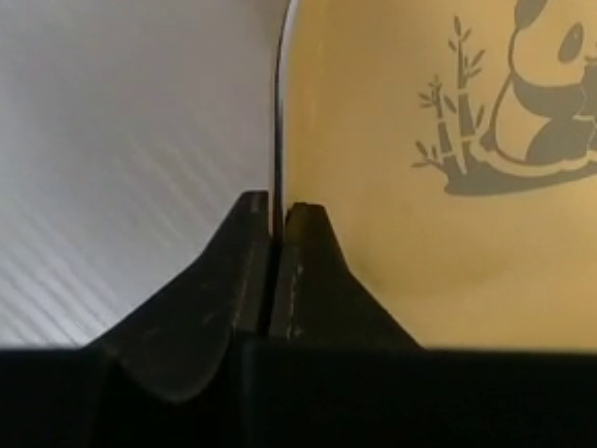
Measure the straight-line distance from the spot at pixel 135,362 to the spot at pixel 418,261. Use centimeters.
10.2
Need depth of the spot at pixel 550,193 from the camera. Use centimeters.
17.1
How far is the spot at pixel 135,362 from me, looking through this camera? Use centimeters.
7.6
